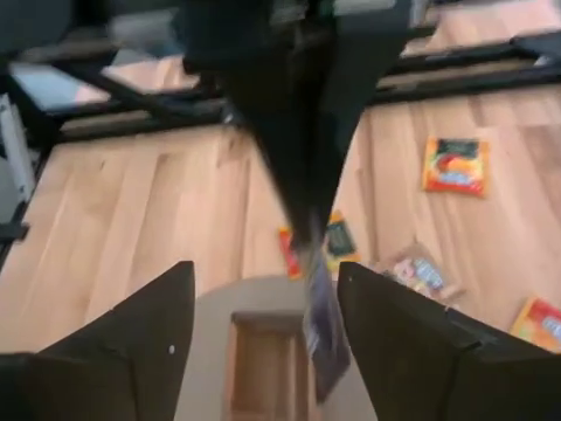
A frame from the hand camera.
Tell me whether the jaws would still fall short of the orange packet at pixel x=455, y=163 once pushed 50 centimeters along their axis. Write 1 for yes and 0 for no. 0
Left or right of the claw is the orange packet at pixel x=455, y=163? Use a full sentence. From the hand's current position, the orange packet at pixel x=455, y=163 is to the right.
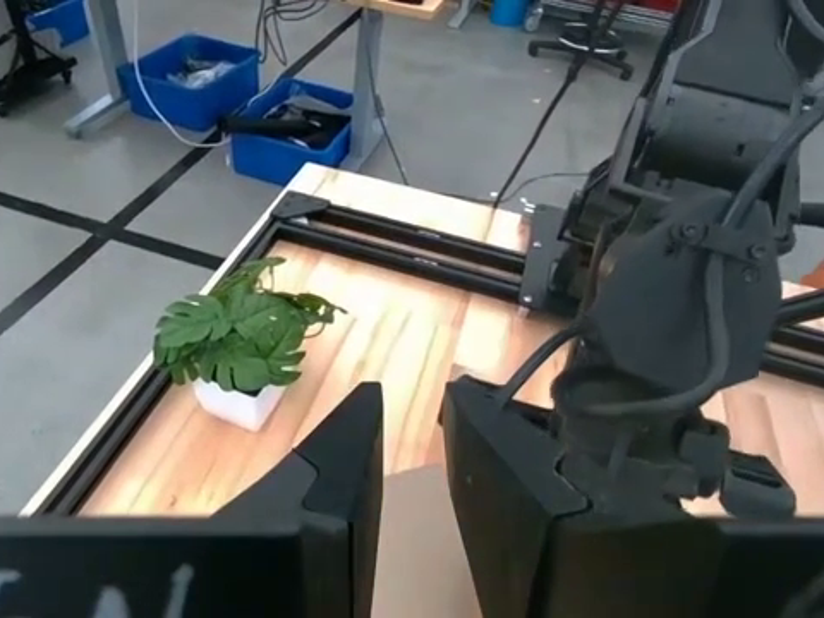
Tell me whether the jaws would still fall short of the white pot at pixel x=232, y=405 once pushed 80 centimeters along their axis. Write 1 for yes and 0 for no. 0
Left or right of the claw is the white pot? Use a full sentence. From the hand's current position, the white pot is to the left.
